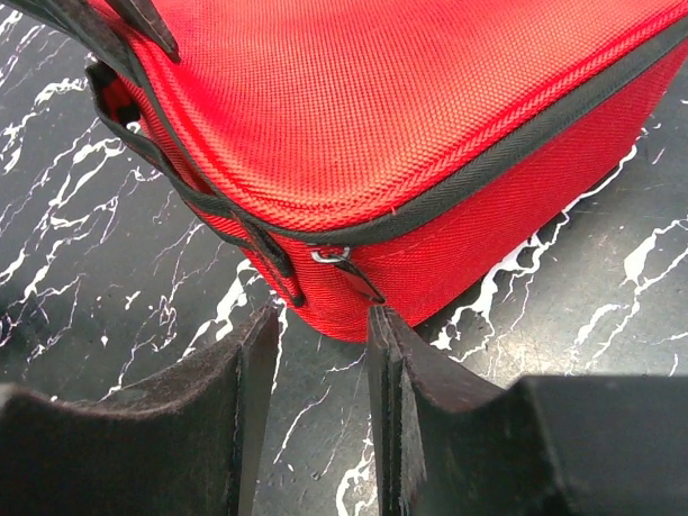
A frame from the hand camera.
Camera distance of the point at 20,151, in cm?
Somewhere near 42.1 cm.
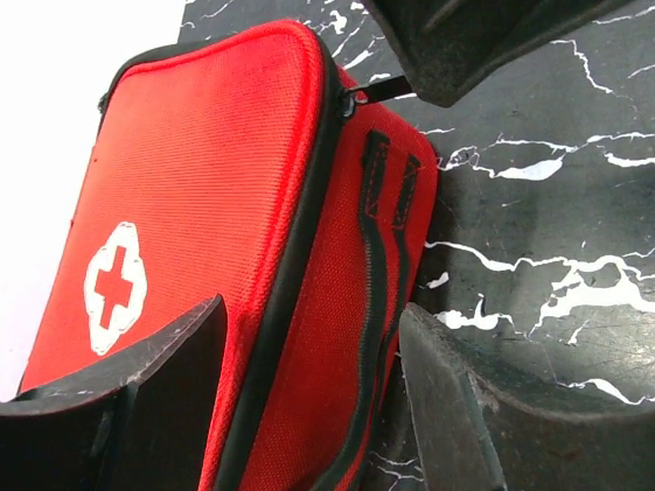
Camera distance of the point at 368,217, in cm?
Somewhere near 18.3 cm.
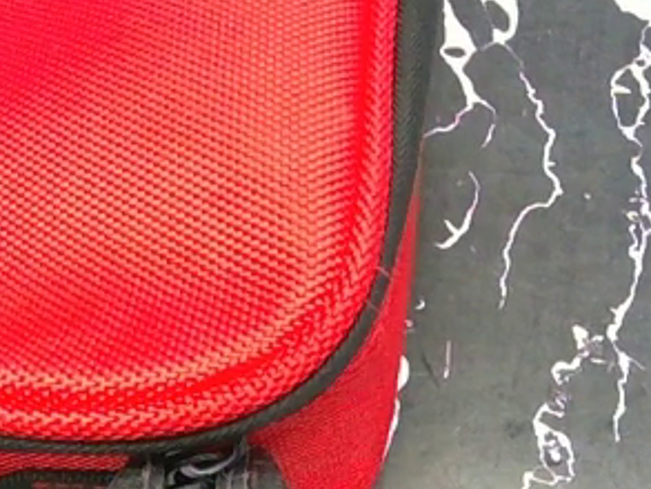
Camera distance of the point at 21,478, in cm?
Somewhere near 13.5 cm.
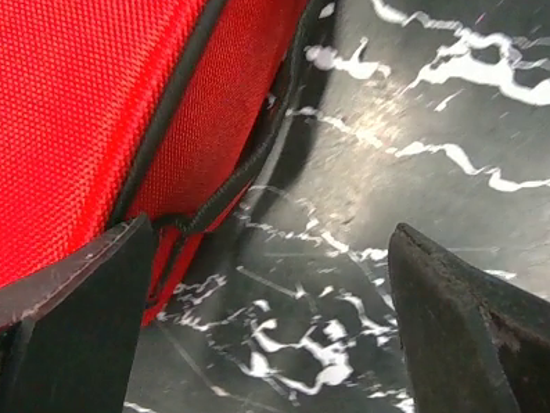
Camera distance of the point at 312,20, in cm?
Somewhere near 21.3 cm.
